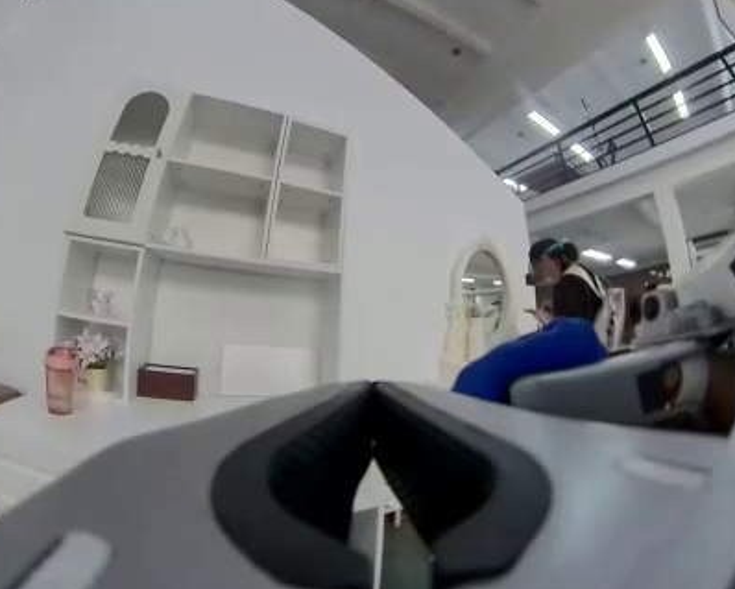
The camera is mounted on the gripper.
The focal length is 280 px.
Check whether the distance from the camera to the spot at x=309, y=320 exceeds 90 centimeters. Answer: yes
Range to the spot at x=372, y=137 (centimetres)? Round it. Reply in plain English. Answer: It's roughly 145 centimeters from the lens.
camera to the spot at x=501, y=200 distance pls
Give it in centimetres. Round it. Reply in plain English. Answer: It's about 201 centimeters away.
